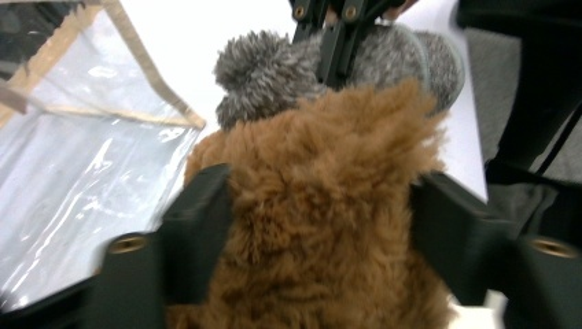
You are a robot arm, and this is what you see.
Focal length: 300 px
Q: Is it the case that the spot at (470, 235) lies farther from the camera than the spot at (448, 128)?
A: No
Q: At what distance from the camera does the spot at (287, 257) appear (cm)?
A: About 8.4 cm
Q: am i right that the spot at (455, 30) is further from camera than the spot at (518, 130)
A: No
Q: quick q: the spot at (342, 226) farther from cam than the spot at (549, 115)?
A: No
